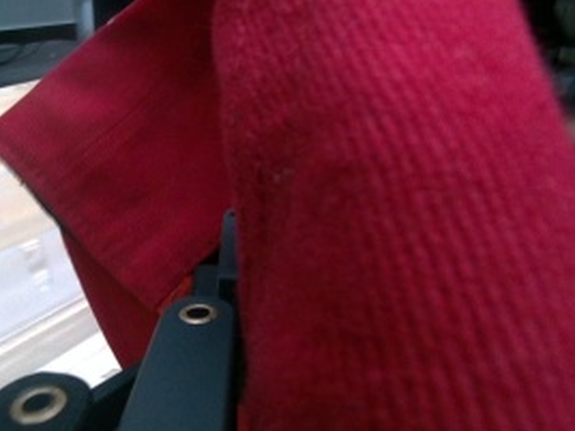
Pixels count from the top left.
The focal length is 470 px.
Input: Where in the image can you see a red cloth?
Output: <387, 236>
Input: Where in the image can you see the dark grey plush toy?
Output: I don't see a dark grey plush toy.
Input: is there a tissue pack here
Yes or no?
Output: no
